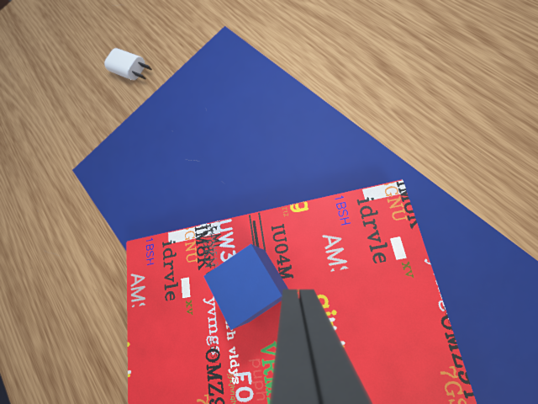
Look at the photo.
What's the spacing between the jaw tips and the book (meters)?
0.104 meters.
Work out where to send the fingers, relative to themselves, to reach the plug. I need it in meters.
0.170 meters to the left, 0.111 meters up, 0.261 meters forward.
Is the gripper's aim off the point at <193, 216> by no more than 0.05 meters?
Nope.
